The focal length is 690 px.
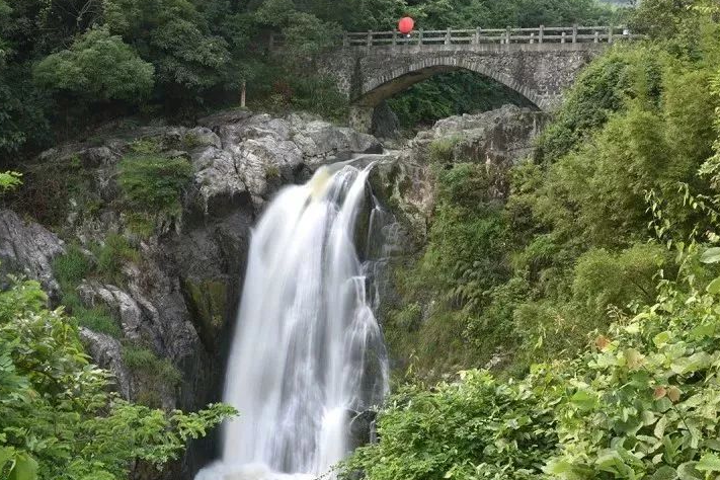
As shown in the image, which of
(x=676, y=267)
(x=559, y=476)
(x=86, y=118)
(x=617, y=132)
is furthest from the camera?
(x=86, y=118)

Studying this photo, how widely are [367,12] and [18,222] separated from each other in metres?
14.0

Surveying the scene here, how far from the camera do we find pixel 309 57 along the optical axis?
21.9 meters

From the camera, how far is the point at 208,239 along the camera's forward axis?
46.3 feet

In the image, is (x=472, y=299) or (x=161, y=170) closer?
(x=472, y=299)

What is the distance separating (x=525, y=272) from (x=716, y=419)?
8.36 metres

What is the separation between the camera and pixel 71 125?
17.5 metres

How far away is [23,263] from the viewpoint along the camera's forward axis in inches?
483

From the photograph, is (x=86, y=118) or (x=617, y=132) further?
(x=86, y=118)

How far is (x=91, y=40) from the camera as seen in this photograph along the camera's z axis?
51.4ft

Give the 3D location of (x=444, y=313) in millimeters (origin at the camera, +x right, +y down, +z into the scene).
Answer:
(1520, 1326, 12415)

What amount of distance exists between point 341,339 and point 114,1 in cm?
996

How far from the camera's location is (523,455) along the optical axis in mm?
4544

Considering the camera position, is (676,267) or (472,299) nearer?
(676,267)

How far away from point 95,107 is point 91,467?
52.2ft

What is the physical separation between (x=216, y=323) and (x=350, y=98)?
35.6ft

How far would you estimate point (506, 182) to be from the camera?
1315 centimetres

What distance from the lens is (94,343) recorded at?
1086 centimetres

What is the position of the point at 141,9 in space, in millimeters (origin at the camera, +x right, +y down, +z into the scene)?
(-5355, -5644, 16998)

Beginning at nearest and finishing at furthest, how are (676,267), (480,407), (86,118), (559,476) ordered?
(559,476) < (480,407) < (676,267) < (86,118)

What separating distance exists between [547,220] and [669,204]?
356 cm

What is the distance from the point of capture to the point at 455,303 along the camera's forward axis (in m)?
12.3

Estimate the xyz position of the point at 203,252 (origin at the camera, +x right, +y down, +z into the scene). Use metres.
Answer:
(-3.13, 0.25, 13.84)
